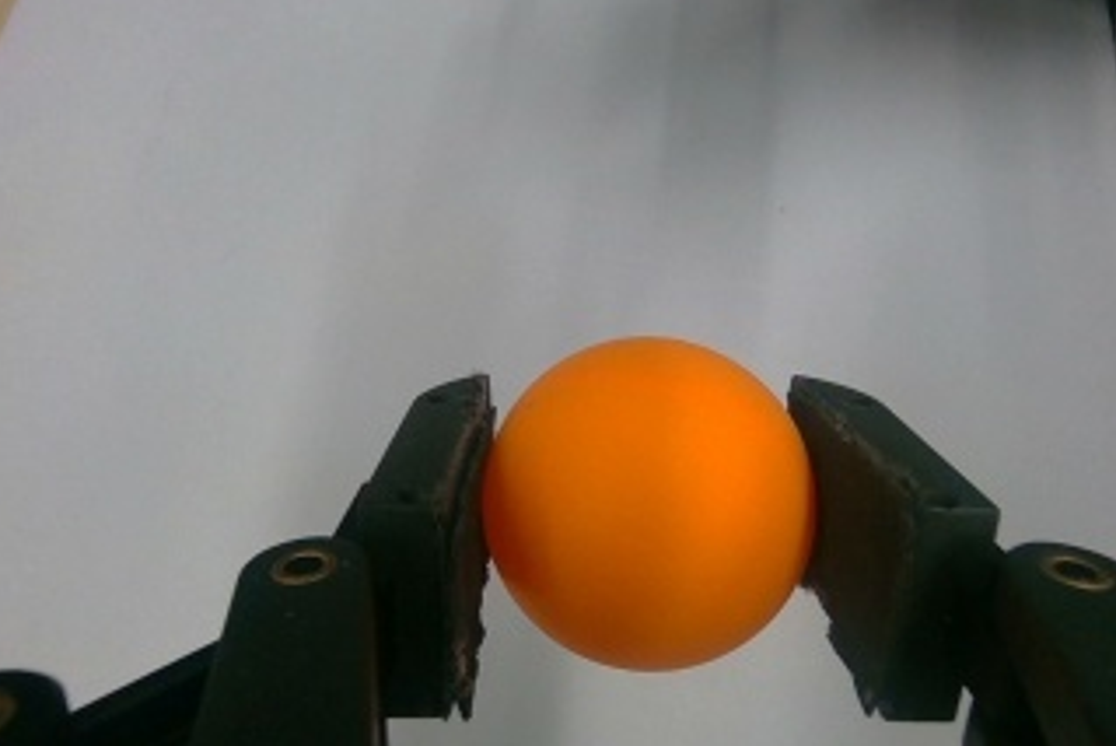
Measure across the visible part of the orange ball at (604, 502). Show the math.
Actual size: about 3.4 cm
Opposite edges: (484, 502), (813, 502)
Size in the image = 813 - 484 = 329 px
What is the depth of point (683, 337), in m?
0.270
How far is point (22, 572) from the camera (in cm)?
27.5
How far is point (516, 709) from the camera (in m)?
0.235
